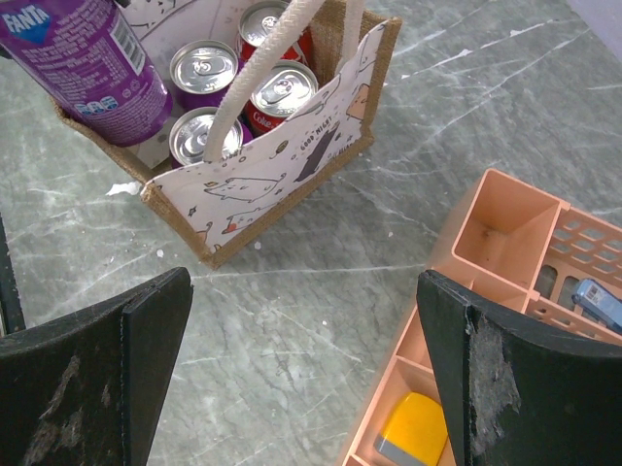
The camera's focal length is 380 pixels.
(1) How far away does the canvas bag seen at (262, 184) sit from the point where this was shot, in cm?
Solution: 29.5 cm.
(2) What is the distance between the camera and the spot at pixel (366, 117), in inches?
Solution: 14.2 in.
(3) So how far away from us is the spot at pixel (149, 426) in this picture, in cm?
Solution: 10.9 cm.
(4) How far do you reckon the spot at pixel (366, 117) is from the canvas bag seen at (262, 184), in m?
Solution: 0.131 m.
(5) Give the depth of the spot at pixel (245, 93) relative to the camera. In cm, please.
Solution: 17.3 cm.
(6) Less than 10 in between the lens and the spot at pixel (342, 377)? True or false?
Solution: False.
